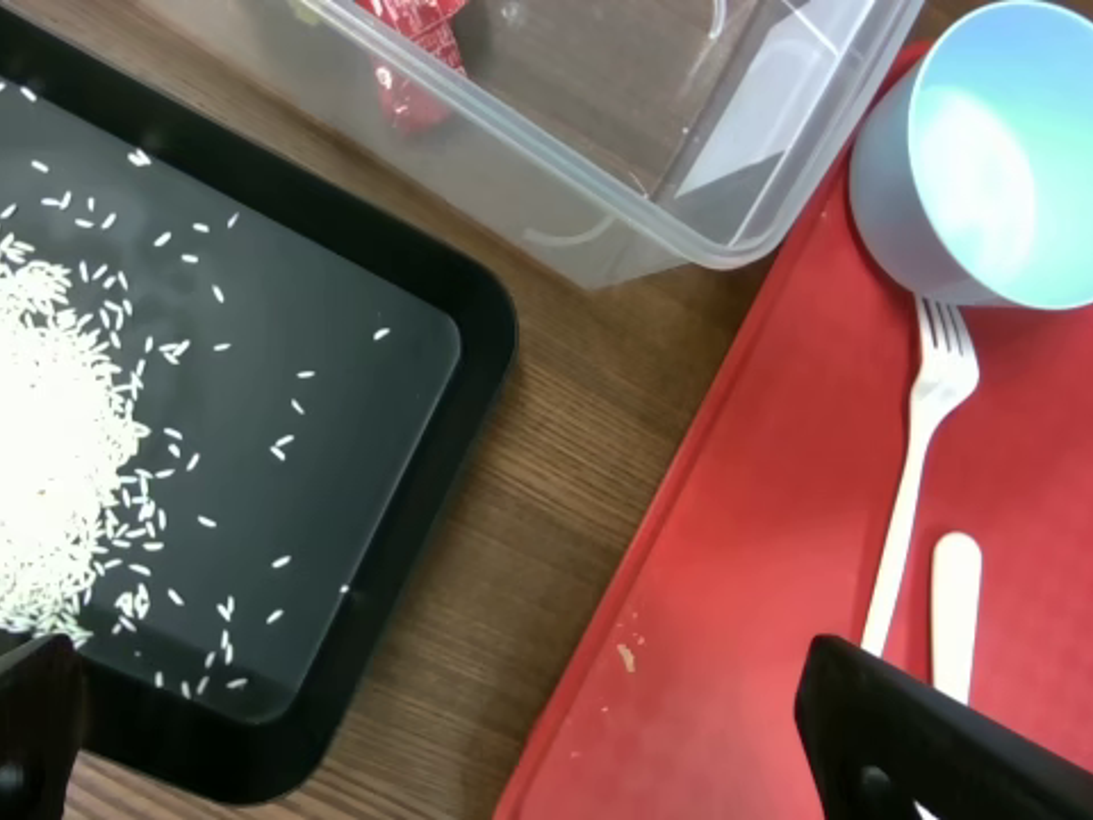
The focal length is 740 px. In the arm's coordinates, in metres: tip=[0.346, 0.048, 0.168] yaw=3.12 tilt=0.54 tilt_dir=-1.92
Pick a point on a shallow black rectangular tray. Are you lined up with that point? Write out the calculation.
Shallow black rectangular tray: at (242, 755)
Going straight down, the gripper lands at: (351, 531)
Offset right in the image ≈ -0.036 m
Offset up in the image ≈ -0.073 m
Image right, in the arm's axes = (cos(yaw), sin(yaw)) = (cos(3.12), sin(3.12)) = (-1.000, 0.022)
Image up, in the arm's axes = (-sin(yaw), cos(yaw)) = (-0.022, -1.000)
Move = offset right · image right + offset up · image up = -0.036 · (-1.000, 0.022) + (-0.073) · (-0.022, -1.000) = (0.038, 0.072) m
Target = tip + move = (0.346, 0.048) + (0.038, 0.072) = (0.384, 0.120) m
Length of the move = √(0.038² + 0.072²) = 0.081 m
Lined up (within 0.02 m)? 0.081 ≥ 0.02, so no
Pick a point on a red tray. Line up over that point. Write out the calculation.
Red tray: at (661, 741)
Going straight down, the gripper lands at: (351, 531)
Offset right in the image ≈ 0.123 m
Offset up in the image ≈ -0.084 m
Image right, in the arm's axes = (cos(yaw), sin(yaw)) = (cos(3.12), sin(3.12)) = (-1.000, 0.022)
Image up, in the arm's axes = (-sin(yaw), cos(yaw)) = (-0.022, -1.000)
Move = offset right · image right + offset up · image up = 0.123 · (-1.000, 0.022) + (-0.084) · (-0.022, -1.000) = (-0.121, 0.087) m
Target = tip + move = (0.346, 0.048) + (-0.121, 0.087) = (0.225, 0.135) m
Length of the move = √((-0.121)² + 0.087²) = 0.149 m
Already lined up (within 0.02 m)? 0.149 ≥ 0.02, so no
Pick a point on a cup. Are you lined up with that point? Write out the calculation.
Cup: at (1009, 160)
Going straight down, the gripper lands at: (351, 531)
Offset right in the image ≈ 0.290 m
Offset up in the image ≈ 0.161 m
Image right, in the arm's axes = (cos(yaw), sin(yaw)) = (cos(3.12), sin(3.12)) = (-1.000, 0.022)
Image up, in the arm's axes = (-sin(yaw), cos(yaw)) = (-0.022, -1.000)
Move = offset right · image right + offset up · image up = 0.290 · (-1.000, 0.022) + 0.161 · (-0.022, -1.000) = (-0.294, -0.155) m
Target = tip + move = (0.346, 0.048) + (-0.294, -0.155) = (0.052, -0.107) m
Length of the move = √((-0.294)² + (-0.155)²) = 0.332 m
Lined up (within 0.02 m)? 0.332 ≥ 0.02, so no
